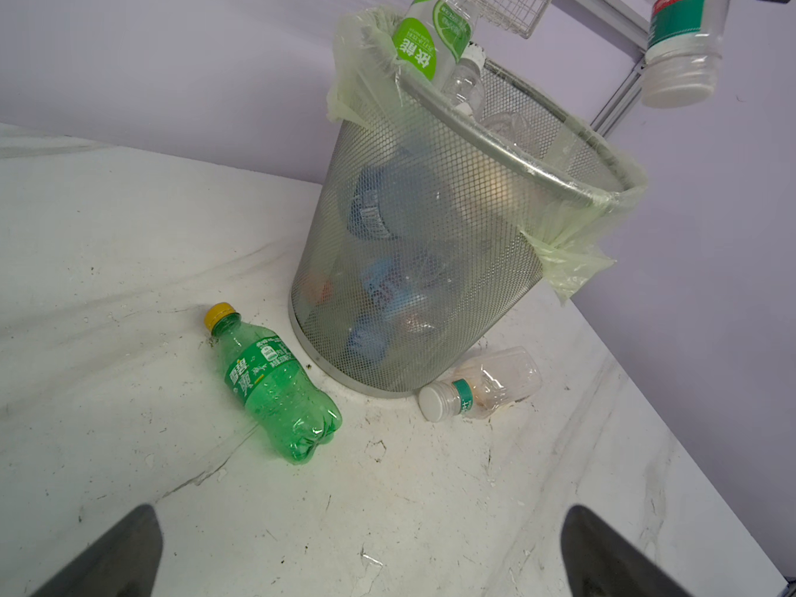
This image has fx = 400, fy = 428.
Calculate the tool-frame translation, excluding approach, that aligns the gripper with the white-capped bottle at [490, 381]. 153 millimetres to the right; 197 millimetres down
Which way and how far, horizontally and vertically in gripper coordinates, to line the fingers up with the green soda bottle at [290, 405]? 59 millimetres to the left; 136 millimetres down
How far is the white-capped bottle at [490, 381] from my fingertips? 401 millimetres
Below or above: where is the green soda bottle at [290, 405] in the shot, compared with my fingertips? above
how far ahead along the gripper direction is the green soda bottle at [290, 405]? 205 millimetres
